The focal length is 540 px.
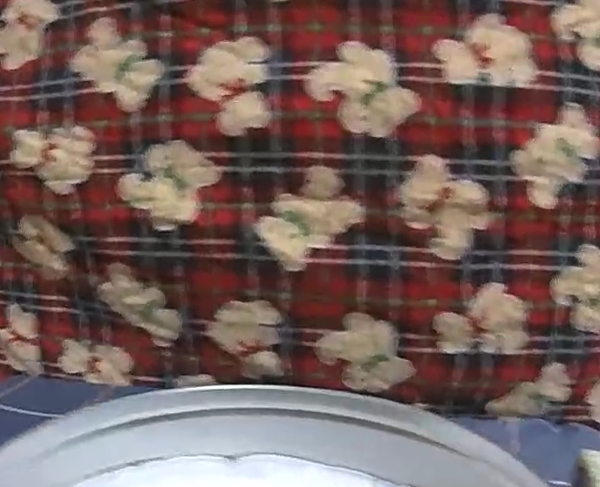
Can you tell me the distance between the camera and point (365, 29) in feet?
1.256

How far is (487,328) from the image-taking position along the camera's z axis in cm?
41.1

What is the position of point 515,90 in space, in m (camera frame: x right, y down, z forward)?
(0.169, -0.122, 0.377)

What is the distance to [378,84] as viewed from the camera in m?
0.384

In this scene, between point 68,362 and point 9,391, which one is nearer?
point 9,391

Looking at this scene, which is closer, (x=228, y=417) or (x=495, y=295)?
(x=228, y=417)

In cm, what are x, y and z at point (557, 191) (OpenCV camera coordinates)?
(20.5, -5.0, 38.7)

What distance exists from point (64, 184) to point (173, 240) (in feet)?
0.344

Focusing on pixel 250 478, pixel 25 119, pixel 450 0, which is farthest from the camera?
pixel 25 119

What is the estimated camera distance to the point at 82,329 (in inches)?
18.39

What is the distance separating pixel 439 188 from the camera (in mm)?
393

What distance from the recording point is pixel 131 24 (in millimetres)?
395

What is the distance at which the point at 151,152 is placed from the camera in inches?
16.01

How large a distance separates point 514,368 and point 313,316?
17.7 cm

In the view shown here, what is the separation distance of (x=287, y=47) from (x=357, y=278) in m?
0.182

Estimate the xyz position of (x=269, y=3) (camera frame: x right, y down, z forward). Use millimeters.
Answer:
(-13, -186, 384)

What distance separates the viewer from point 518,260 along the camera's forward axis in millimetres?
400

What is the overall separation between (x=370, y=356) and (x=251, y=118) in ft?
0.678

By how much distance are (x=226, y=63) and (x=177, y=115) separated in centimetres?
5.6

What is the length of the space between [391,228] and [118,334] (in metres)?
0.259

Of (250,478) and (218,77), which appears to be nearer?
(250,478)

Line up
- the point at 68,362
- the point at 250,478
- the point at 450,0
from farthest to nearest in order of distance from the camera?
1. the point at 68,362
2. the point at 450,0
3. the point at 250,478

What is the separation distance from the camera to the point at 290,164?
1.311 feet
